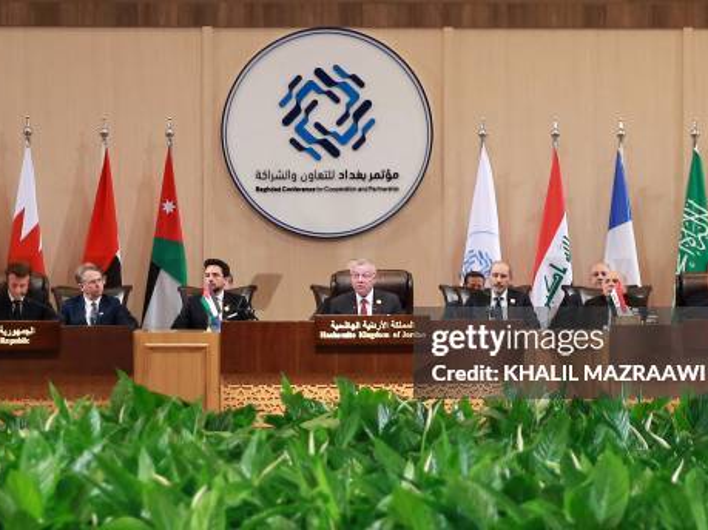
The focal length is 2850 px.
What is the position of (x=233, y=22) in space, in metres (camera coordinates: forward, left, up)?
(21.51, 0.91, 1.84)

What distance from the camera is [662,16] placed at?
21725 mm

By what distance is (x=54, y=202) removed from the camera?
21449 mm

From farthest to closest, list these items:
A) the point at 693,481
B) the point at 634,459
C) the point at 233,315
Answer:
the point at 233,315, the point at 634,459, the point at 693,481

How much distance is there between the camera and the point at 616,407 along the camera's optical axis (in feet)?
15.8

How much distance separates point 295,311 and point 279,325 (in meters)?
8.45

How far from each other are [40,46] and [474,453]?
17.9 meters

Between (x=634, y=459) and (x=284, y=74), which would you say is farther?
(x=284, y=74)

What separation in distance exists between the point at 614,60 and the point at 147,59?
3559 mm

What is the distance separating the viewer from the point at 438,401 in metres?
5.11

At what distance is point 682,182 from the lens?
21586 mm

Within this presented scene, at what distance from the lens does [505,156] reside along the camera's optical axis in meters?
21.6

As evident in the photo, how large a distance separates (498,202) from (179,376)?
28.0 feet

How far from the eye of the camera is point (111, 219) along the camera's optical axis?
813 inches

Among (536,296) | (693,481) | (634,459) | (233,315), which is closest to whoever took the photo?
(693,481)

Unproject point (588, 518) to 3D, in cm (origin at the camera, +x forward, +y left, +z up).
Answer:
(311, -26, -28)

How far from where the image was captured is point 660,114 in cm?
2168

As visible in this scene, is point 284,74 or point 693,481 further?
point 284,74

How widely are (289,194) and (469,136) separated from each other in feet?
4.74

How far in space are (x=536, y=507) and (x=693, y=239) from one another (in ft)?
57.9

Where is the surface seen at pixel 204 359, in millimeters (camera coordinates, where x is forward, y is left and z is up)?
(13330, 701, -445)

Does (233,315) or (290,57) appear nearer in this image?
(233,315)

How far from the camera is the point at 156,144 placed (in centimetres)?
2161
